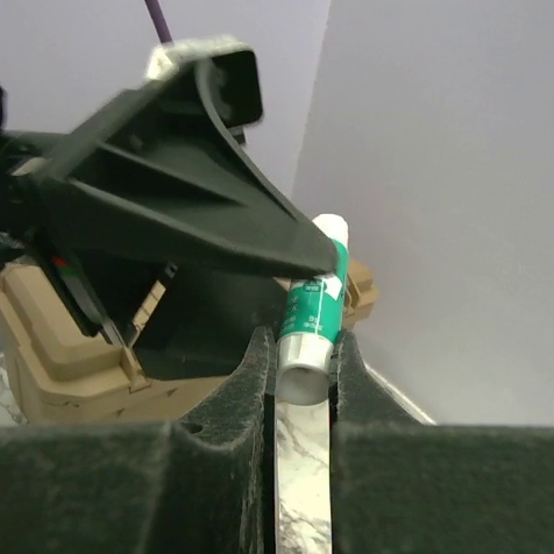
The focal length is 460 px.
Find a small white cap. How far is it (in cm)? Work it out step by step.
Location: (336, 221)
Opposite edges: (320, 214), (347, 237)
Span in pixels = sqrt((347 - 320)**2 + (237 - 214)**2) = 35 px
Physical span ~ 1.4 cm
Depth = focal length * physical span / span in pixels = 460 * 1.4 / 35 = 18.4 cm
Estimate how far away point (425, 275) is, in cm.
72.6
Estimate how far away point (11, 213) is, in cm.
16.8
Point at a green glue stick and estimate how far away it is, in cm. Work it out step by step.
Location: (311, 326)
Opposite edges: (286, 304), (342, 315)
Span in pixels = sqrt((342 - 286)**2 + (315 - 304)**2) = 57 px
Physical span ~ 1.8 cm
Depth = focal length * physical span / span in pixels = 460 * 1.8 / 57 = 14.5 cm
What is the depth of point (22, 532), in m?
0.029
